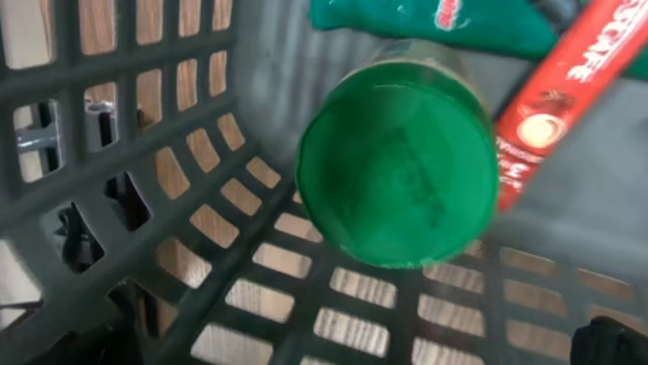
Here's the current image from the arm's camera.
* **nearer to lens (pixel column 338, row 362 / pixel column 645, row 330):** pixel column 338, row 362
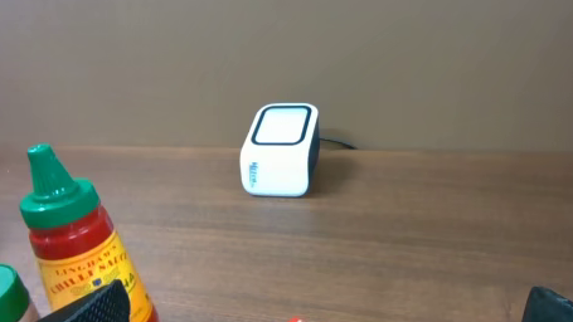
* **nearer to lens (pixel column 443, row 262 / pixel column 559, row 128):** pixel column 443, row 262
